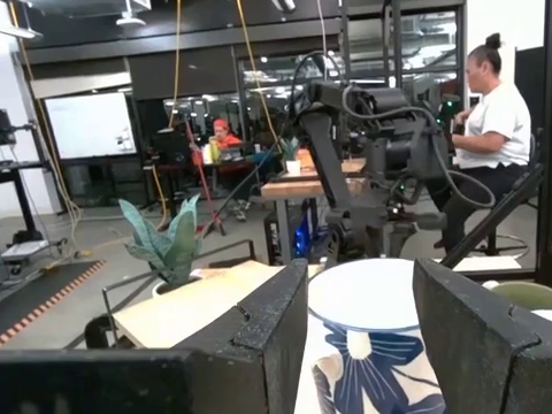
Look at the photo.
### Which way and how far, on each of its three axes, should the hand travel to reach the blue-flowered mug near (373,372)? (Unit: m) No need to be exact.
right 0.01 / down 0.07 / forward 0.03

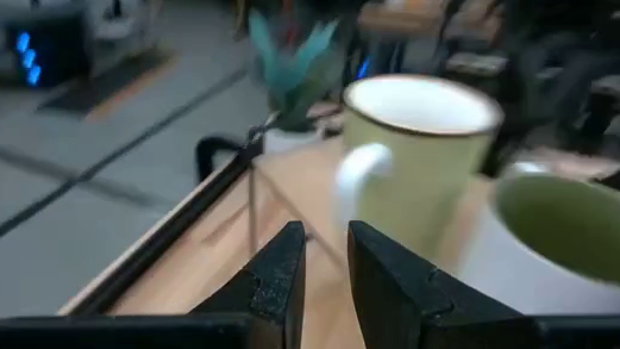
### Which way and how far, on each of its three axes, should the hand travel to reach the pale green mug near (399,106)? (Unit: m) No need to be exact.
right 0.06 / up 0.01 / forward 0.15

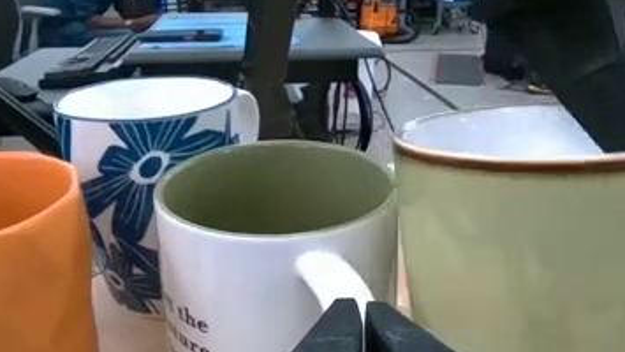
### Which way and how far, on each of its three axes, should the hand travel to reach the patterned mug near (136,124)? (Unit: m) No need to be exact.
left 0.08 / up 0.01 / forward 0.13

